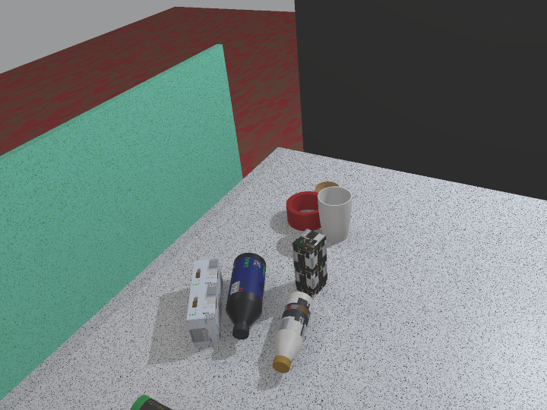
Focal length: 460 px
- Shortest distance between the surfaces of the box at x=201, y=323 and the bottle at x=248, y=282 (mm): 14
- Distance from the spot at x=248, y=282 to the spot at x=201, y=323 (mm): 118
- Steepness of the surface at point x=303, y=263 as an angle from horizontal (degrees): 90
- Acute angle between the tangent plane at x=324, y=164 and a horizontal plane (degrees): 0
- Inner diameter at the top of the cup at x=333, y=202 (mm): 70
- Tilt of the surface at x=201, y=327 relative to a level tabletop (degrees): 90
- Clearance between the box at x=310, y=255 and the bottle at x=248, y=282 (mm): 61
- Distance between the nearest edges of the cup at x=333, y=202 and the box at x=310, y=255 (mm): 106
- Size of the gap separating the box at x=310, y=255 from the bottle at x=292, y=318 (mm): 33
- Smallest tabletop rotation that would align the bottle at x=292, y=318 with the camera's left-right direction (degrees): 75
